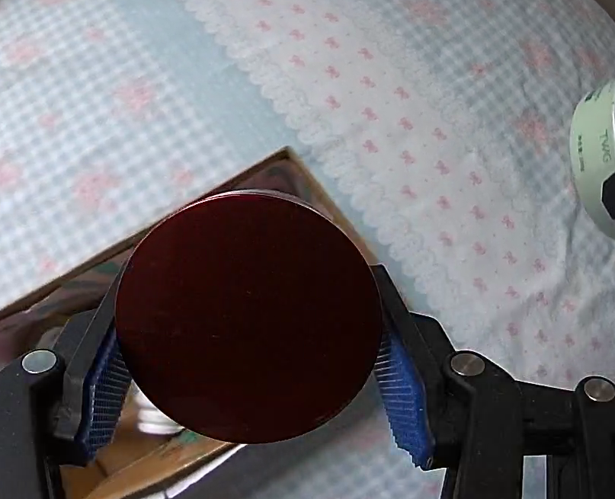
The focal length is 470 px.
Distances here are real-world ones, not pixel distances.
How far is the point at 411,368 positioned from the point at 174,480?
0.974ft

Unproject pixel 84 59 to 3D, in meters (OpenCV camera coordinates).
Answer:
(-0.249, -0.206, 0.449)

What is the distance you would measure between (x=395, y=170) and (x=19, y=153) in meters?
0.399

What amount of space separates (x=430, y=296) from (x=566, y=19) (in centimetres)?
44.3

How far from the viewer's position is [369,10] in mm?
503

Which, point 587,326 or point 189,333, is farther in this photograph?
point 587,326

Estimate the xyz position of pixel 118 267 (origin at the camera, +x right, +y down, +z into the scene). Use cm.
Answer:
(-15.2, 1.9, 36.2)

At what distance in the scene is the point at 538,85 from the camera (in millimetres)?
510

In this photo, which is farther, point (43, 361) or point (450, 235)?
point (450, 235)

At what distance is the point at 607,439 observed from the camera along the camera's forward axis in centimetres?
6.3

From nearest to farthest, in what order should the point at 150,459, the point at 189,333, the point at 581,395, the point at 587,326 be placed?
the point at 581,395 → the point at 189,333 → the point at 150,459 → the point at 587,326

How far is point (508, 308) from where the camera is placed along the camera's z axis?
1.499ft

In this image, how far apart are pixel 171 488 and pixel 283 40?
455 millimetres

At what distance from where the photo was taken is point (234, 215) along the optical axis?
92 mm

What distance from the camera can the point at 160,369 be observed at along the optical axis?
96 millimetres

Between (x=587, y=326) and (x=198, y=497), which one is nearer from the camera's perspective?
(x=198, y=497)

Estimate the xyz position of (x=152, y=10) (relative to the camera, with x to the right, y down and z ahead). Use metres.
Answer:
(-0.179, -0.273, 0.470)

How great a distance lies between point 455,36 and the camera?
0.511 metres

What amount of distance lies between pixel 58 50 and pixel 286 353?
50.9 centimetres

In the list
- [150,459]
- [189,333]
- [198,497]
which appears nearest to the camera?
[189,333]

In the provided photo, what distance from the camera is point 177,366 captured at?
96 mm

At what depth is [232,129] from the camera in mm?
456

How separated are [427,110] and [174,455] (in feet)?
1.383
